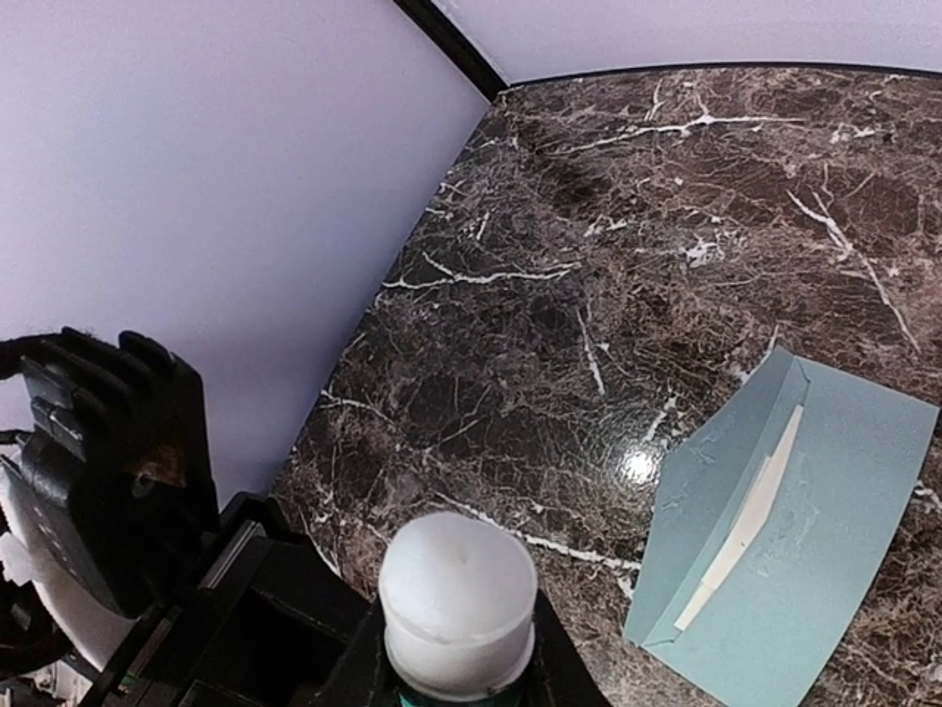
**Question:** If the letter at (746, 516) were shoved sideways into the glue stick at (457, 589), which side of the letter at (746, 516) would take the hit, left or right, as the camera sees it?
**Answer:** Left

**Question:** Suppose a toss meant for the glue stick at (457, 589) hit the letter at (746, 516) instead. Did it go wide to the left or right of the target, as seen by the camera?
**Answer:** Right

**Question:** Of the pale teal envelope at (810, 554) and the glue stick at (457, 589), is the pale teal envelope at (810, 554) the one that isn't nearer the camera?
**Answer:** Yes

